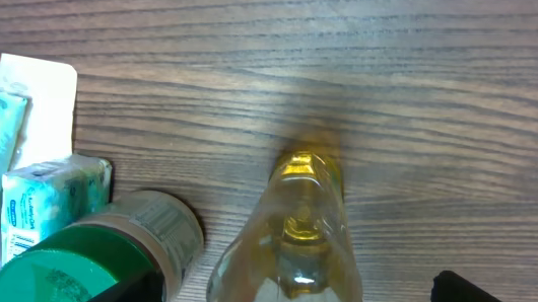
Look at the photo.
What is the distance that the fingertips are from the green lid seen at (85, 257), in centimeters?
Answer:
9.6 centimeters.
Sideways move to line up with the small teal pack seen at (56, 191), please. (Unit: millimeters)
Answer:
Left 127 millimeters.
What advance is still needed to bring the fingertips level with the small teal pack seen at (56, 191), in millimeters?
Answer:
73 millimeters.
